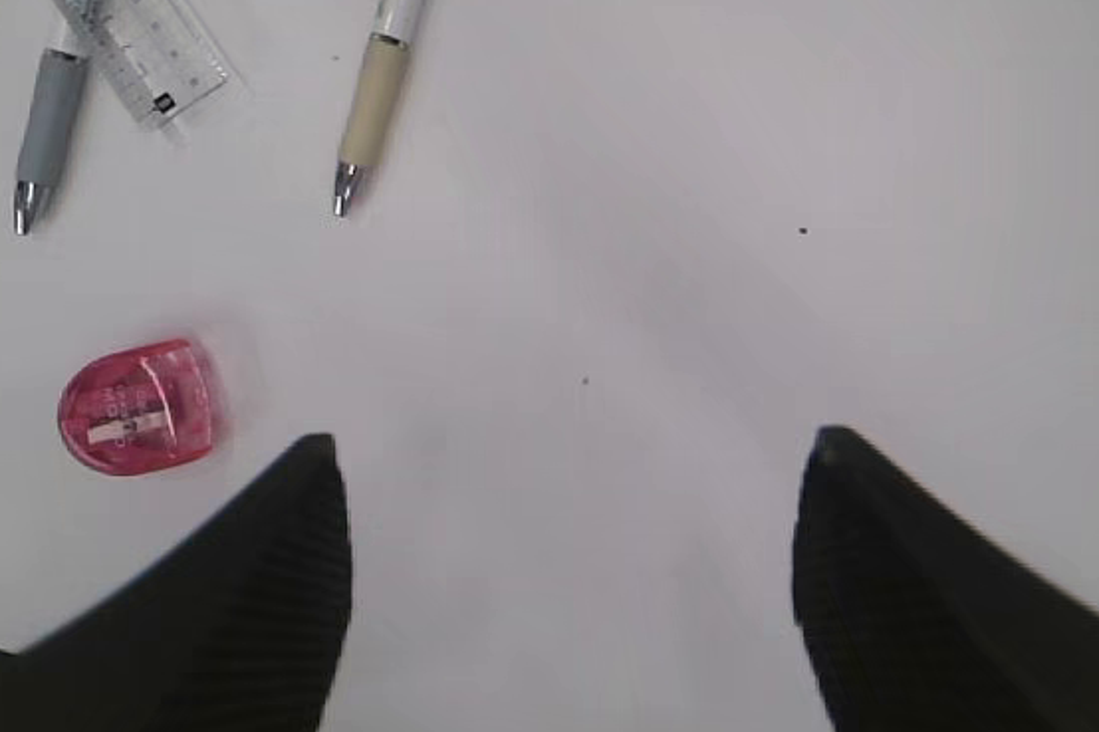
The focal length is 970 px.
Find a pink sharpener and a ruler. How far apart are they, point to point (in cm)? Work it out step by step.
Pink sharpener: at (133, 407), depth ≈ 28.4 cm
Ruler: at (145, 44), depth ≈ 29.7 cm
Offset across the image ≈ 10.8 cm
Depth offset = 29.7 - 28.4 = 1.3 cm
Total distance = √(offset across the image² + depth offset²) = √(10.8² + 1.3²) = 10.9 cm
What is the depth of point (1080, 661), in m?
0.071
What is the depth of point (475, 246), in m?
0.297
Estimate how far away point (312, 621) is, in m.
0.103
